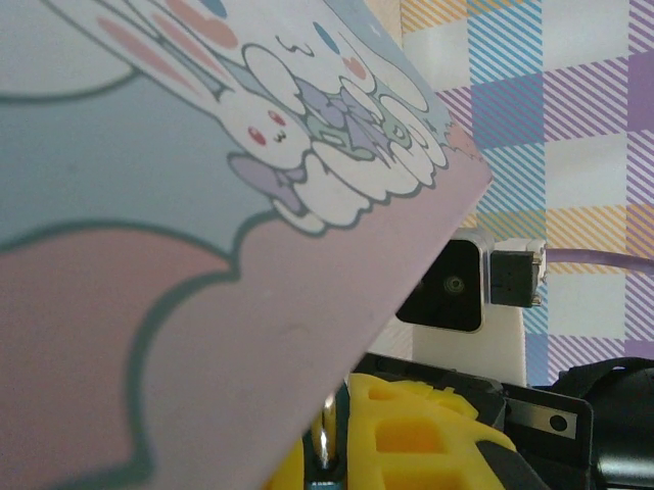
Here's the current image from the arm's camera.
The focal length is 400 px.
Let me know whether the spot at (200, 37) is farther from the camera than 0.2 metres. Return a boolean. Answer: false
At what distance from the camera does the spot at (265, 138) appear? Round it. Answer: 0.07 metres
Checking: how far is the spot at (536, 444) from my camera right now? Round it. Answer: 0.16 metres
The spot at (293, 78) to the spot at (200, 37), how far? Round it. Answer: 0.02 metres
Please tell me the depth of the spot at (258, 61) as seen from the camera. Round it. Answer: 0.08 metres
